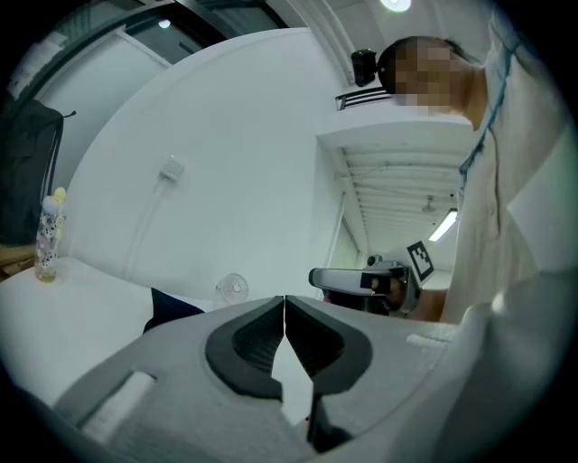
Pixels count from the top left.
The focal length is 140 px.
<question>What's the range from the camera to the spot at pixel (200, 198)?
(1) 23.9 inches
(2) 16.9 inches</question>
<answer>1</answer>
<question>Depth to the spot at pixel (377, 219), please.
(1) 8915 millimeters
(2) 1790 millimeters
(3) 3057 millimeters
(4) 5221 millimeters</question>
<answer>3</answer>
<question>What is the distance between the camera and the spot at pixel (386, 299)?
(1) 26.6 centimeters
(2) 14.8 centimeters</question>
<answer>2</answer>
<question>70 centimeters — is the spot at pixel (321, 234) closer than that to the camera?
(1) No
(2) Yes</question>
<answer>1</answer>
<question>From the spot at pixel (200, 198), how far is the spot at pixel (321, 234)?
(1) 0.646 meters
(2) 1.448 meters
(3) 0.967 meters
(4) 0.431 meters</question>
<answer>2</answer>
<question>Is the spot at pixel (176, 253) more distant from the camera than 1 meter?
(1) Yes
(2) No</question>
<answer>2</answer>
